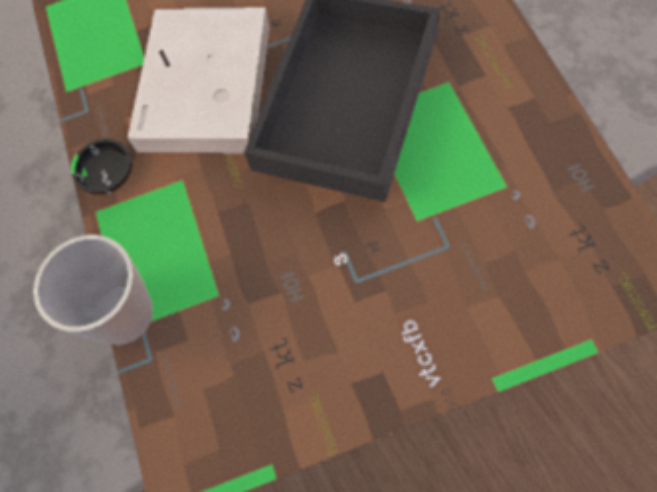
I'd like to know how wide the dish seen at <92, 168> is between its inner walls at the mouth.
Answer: 4.8 centimetres
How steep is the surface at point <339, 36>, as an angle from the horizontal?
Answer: 0 deg
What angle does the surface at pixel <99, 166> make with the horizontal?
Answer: 1 deg
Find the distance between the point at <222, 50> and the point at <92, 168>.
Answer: 16.0 centimetres
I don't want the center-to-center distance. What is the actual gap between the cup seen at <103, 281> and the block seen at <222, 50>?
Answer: 12.2 centimetres
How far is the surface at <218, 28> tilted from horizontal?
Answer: 0 deg
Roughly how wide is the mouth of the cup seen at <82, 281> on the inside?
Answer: 6.7 centimetres
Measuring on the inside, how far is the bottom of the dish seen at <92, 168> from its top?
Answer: 1.1 centimetres
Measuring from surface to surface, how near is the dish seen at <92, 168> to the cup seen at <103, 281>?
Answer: 8.1 centimetres
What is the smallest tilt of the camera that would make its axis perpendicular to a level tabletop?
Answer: 23 deg
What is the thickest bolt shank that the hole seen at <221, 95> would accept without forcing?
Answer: 1.5 centimetres
